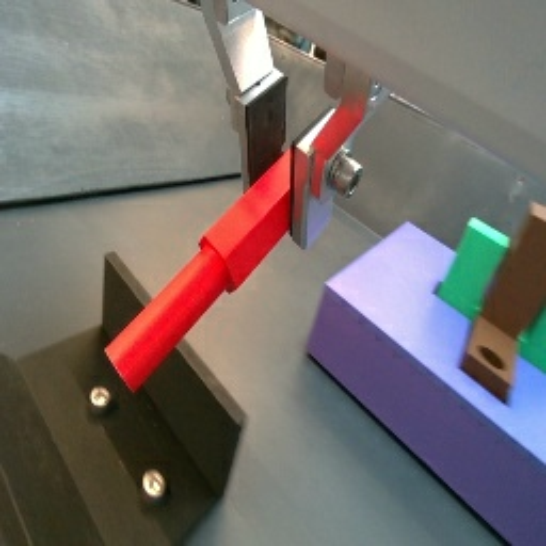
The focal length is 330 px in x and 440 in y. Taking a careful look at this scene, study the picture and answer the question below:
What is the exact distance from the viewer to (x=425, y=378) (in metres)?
0.220

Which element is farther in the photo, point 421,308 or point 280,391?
point 421,308

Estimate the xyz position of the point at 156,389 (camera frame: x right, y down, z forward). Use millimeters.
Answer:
(-63, 50, 190)

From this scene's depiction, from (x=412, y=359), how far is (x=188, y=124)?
1.187 feet

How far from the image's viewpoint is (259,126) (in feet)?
0.444

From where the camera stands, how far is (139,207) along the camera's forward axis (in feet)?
1.178

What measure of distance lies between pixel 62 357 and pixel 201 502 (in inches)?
4.21

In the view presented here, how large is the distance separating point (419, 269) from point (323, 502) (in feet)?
0.684

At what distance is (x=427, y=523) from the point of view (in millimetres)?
205

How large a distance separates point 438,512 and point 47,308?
0.281 m

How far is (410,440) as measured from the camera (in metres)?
0.235

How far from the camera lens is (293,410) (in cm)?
23.5

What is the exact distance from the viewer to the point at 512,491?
0.201m

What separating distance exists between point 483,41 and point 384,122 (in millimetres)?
505

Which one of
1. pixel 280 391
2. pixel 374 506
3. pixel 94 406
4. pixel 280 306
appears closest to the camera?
pixel 94 406

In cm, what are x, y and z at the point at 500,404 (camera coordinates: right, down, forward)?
(15.2, 6.4, 21.5)

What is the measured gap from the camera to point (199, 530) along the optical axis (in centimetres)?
16.4

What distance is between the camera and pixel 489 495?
20.9cm

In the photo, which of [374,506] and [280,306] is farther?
[280,306]

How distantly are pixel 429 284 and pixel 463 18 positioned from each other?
289 mm

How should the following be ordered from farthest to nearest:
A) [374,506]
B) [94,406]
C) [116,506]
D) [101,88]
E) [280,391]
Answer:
[101,88]
[280,391]
[374,506]
[94,406]
[116,506]

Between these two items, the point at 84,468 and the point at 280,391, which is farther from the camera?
the point at 280,391

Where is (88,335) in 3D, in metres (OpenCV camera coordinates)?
(-0.116, 0.031, 0.215)
